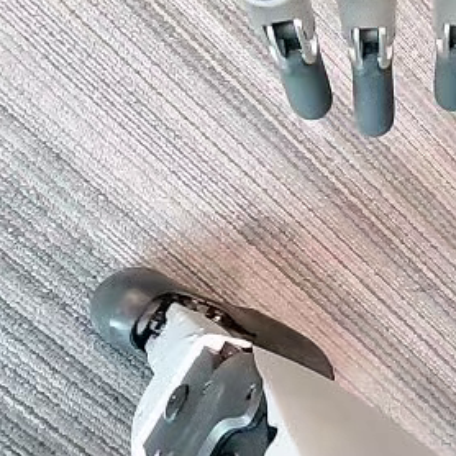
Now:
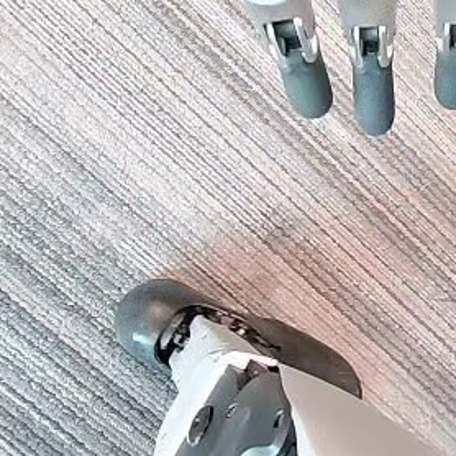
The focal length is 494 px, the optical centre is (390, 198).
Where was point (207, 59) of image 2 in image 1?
[185, 53]
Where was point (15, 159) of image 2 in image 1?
out of view
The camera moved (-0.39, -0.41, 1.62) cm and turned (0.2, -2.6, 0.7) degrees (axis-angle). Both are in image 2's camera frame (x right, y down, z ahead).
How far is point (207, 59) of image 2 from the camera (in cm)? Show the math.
Same point in image 1: (185, 53)
Lens distortion: small
Corrected for the turn = (185, 53) rotated by (-0.2, 2.6, -0.7) degrees = (209, 60)
Parallax in x = 209 - 207 = 2 px, too small to triangulate
Depth by eye ~ 42.8 cm
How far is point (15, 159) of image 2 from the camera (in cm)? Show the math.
Same point in image 1: out of view, so can't triangulate
Depth by eye ~ 38.9 cm
